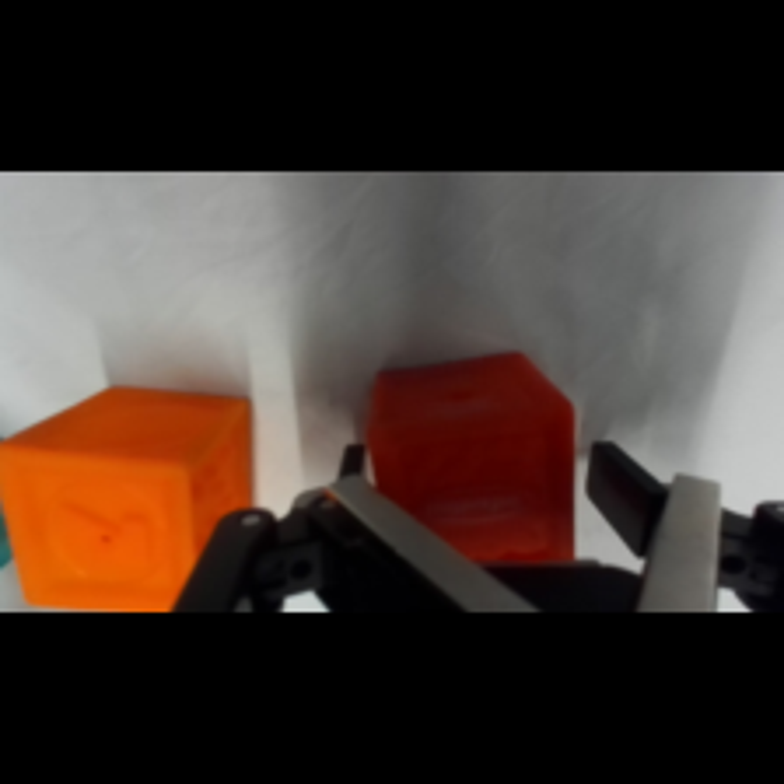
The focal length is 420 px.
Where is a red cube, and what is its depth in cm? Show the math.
Position in the image: (481, 453)
Endpoints: (372, 458), (572, 458)
Size in pixels = 572 - 372 = 200 px
Actual size ≈ 5.3 cm
Depth = focal length × actual size / size in pixels = 420 × 5.3 / 200 = 11.1 cm
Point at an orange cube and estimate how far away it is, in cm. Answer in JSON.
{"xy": [110, 502], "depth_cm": 12.1}
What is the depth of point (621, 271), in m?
0.14
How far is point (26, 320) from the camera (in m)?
0.15
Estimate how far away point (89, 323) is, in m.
0.15
